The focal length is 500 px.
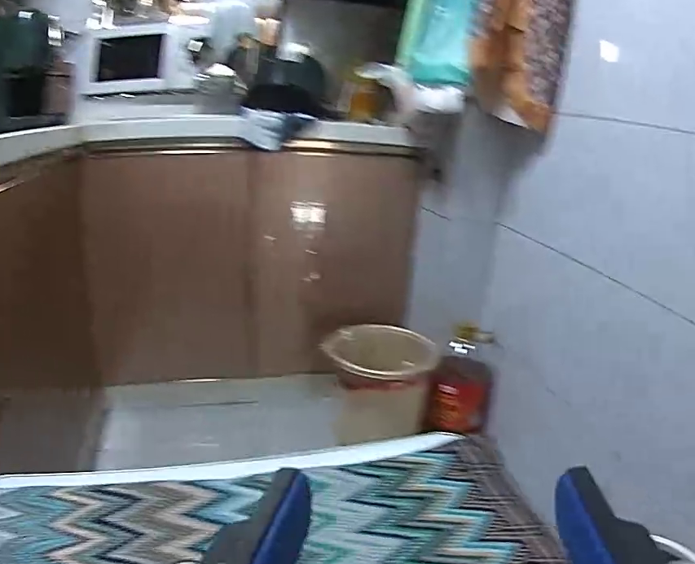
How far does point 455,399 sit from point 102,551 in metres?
1.008

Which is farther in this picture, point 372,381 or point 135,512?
point 372,381

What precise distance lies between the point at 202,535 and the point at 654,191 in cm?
83.0

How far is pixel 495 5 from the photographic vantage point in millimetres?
957

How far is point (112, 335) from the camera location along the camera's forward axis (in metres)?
1.291

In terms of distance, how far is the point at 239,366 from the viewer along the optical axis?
4.656 feet

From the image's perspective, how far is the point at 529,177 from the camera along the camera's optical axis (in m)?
1.108

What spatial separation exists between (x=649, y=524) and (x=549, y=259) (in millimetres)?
599

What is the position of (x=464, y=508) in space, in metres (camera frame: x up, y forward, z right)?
(-0.226, 0.452, 0.112)

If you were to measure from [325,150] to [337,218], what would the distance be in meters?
0.187

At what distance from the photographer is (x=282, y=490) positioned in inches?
4.00

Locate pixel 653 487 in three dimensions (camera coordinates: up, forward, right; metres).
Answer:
(-0.355, 0.700, 0.528)

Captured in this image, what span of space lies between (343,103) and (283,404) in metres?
0.889

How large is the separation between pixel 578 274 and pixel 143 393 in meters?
1.188

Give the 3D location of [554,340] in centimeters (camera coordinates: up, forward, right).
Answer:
(-12.2, 101.0, 44.6)

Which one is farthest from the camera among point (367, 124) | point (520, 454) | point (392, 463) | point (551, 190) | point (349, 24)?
point (349, 24)

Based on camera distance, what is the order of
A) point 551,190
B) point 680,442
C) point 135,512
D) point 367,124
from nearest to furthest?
1. point 135,512
2. point 680,442
3. point 551,190
4. point 367,124

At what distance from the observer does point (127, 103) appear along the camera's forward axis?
61.87 inches

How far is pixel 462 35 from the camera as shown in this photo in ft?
3.333

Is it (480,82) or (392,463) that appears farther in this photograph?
(480,82)

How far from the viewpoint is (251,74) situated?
4.240ft

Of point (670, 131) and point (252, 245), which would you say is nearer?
point (670, 131)

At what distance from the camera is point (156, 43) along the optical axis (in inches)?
59.94
